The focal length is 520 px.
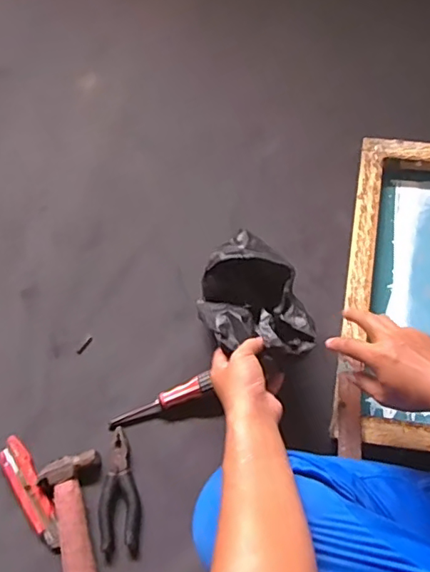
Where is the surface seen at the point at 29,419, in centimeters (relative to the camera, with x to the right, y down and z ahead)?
(-24.8, 18.5, 80.4)

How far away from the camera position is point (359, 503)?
538mm

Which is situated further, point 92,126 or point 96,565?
point 92,126

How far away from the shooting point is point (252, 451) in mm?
530

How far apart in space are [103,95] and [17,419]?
574 millimetres

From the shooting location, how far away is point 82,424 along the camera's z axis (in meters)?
0.781

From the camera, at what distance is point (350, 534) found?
0.513 meters

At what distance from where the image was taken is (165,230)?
850 mm

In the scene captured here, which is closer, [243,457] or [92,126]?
[243,457]

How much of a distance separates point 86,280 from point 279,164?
35.5cm

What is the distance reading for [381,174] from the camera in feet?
2.554

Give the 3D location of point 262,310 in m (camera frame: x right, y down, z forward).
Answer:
(0.066, 0.030, 0.674)

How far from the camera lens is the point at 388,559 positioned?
0.499 meters

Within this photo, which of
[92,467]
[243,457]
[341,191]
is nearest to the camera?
[243,457]

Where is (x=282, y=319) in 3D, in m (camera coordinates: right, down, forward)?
(0.089, 0.041, 0.661)

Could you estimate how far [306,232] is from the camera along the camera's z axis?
0.803 meters

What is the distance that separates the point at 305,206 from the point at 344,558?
508 mm

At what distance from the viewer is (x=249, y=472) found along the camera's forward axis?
51.2cm

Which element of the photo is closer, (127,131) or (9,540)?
(9,540)

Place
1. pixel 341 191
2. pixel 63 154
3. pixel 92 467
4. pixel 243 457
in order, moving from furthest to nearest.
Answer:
pixel 63 154 → pixel 341 191 → pixel 92 467 → pixel 243 457

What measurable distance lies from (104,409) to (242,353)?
26.0 cm

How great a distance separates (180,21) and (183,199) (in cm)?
45.1

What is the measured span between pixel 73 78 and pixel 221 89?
265 mm
